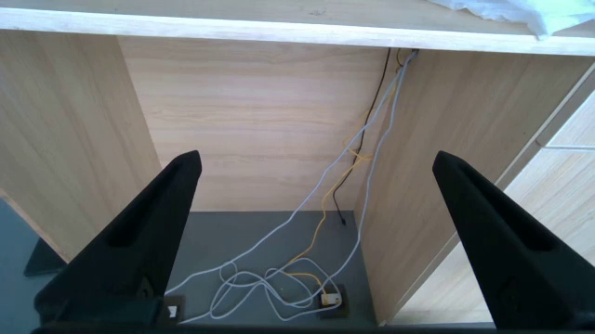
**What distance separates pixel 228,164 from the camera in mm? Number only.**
1102

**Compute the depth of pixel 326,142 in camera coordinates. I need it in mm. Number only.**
1053

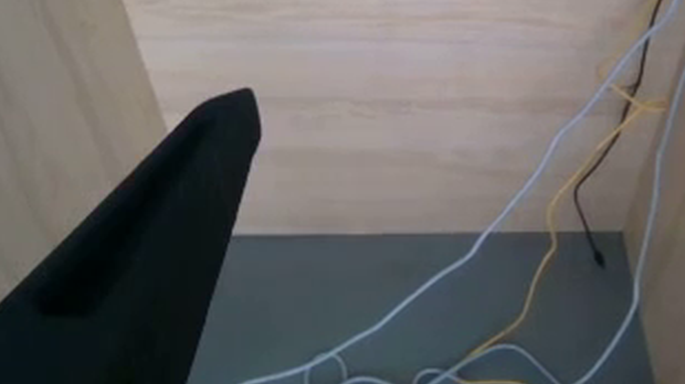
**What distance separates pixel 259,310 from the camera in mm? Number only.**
1256

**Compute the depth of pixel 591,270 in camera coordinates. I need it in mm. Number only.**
1225

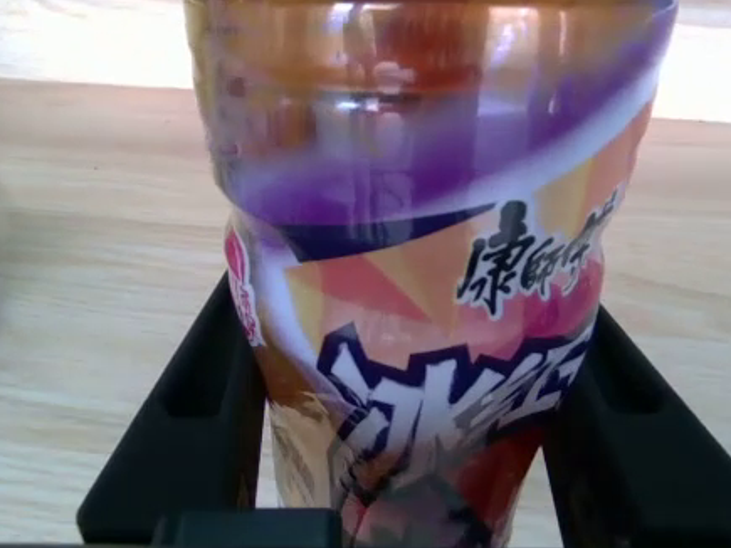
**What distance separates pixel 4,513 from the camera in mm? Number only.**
232

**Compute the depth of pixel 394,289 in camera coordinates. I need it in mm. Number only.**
72

